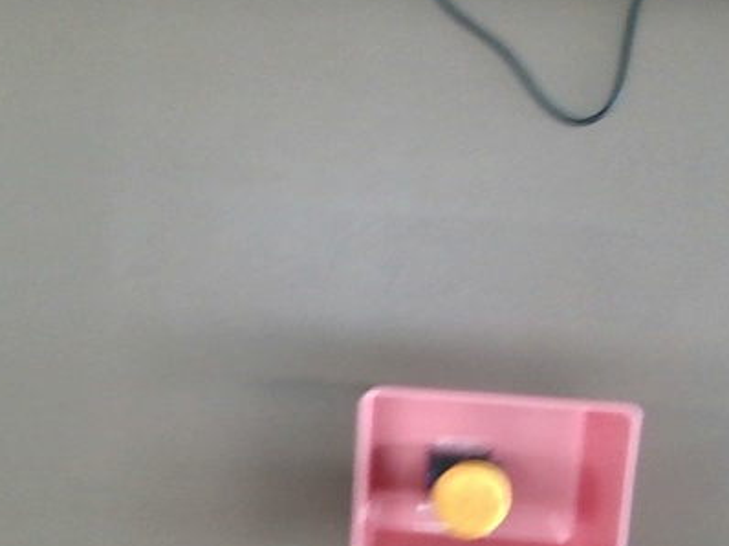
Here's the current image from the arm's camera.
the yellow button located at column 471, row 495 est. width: 4cm.
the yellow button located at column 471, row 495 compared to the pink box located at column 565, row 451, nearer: The yellow button.
